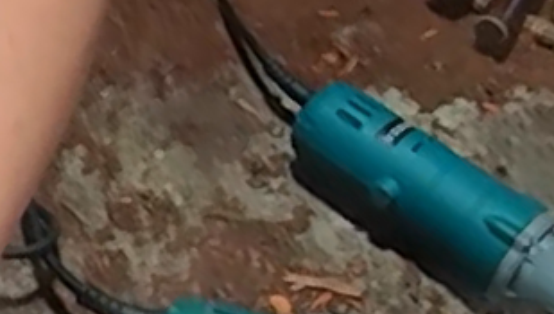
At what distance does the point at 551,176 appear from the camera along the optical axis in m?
0.62

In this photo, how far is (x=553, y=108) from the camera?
666mm

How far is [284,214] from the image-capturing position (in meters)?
0.59

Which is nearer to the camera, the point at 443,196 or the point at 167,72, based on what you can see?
the point at 443,196

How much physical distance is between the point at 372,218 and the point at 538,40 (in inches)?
8.00

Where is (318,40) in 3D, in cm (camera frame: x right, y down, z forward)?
(2.7, -7.6, 68.3)

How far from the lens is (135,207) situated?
1.908ft

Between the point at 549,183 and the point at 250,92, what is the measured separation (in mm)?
191

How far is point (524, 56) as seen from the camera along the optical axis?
69.4 centimetres

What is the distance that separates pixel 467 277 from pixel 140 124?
0.21 meters

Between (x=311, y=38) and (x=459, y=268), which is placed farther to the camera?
(x=311, y=38)

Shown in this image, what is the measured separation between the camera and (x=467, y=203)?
1.785 feet

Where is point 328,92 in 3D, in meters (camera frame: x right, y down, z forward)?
(0.029, -0.036, 0.593)

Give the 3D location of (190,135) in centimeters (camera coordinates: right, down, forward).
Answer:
(-5.1, -1.3, 62.1)

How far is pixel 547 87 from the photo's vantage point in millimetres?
681

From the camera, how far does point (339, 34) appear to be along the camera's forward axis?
2.246ft

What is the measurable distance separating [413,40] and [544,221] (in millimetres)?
198

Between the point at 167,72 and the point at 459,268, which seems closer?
the point at 459,268

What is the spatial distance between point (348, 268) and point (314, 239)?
0.087 feet

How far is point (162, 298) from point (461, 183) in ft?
0.56

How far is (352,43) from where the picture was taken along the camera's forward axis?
0.68 m
